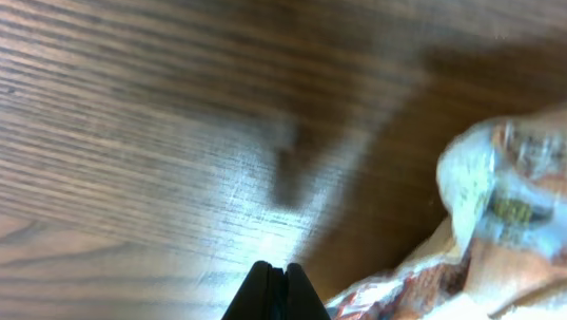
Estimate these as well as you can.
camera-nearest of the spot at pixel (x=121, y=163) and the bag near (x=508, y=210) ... the bag near (x=508, y=210)
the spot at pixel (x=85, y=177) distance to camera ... 0.106 m
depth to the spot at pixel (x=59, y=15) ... 0.081 m
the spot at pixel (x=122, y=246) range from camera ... 0.121 m
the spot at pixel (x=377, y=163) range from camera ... 0.096 m
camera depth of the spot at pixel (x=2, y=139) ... 0.101 m
